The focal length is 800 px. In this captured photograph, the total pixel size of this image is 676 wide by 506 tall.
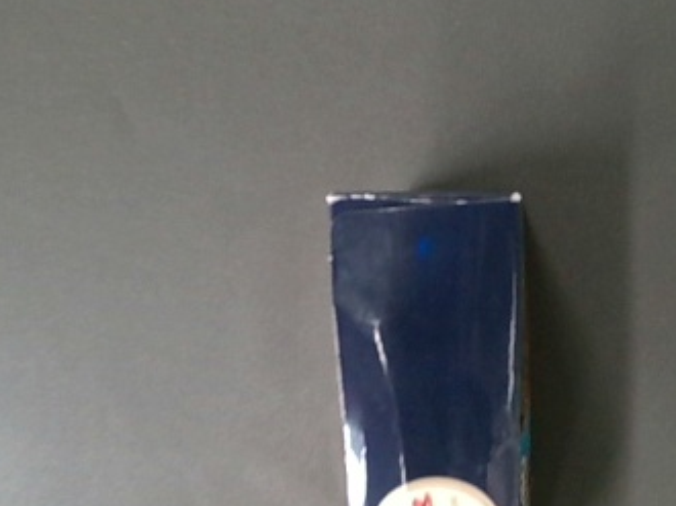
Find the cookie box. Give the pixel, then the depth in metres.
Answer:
(433, 418), 0.154 metres

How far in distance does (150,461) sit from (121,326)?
2.04 inches

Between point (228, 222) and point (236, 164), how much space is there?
0.067 ft

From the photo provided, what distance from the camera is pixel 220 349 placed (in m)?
0.29

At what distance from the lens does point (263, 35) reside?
11.13 inches

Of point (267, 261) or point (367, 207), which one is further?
point (267, 261)

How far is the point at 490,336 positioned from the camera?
0.15m

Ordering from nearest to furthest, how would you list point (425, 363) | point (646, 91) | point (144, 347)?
point (425, 363) < point (646, 91) < point (144, 347)

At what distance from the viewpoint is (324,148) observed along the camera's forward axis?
28.1cm

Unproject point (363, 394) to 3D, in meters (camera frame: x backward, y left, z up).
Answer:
(-0.156, -0.005, -0.028)

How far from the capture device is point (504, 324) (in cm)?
15.3

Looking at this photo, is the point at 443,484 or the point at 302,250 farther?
the point at 302,250

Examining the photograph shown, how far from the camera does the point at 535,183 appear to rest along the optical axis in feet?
0.88

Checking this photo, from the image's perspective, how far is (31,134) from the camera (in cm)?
30.3

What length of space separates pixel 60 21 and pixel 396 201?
192 millimetres

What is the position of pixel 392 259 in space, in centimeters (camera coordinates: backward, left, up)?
(-15.3, -1.1, -0.1)

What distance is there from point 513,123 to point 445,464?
14.8cm

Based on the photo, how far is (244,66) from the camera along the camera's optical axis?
0.934 feet
